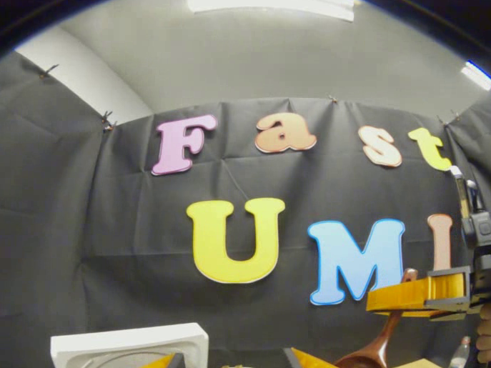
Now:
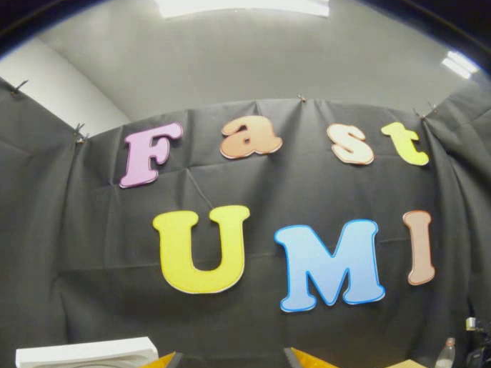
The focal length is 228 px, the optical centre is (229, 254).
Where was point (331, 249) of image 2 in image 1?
[362, 245]
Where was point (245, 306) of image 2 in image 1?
[276, 298]
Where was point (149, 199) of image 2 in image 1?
[182, 188]
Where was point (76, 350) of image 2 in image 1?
[117, 337]
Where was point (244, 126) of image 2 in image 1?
[278, 122]
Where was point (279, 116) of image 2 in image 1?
[312, 115]
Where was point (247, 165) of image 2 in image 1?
[282, 160]
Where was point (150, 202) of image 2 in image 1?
[183, 191]
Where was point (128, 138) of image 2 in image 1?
[160, 127]
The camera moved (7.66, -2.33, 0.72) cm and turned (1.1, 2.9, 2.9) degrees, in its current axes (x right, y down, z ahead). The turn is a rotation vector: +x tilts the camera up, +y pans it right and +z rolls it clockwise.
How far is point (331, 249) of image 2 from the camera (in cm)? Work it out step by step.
Match in image 1: (362, 245)
Lens distortion: too large to triangulate
Depth by eye ~ 73.0 cm
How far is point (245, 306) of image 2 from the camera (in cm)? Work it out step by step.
Match in image 1: (276, 298)
Lens distortion: too large to triangulate
Depth by eye ~ 75.4 cm
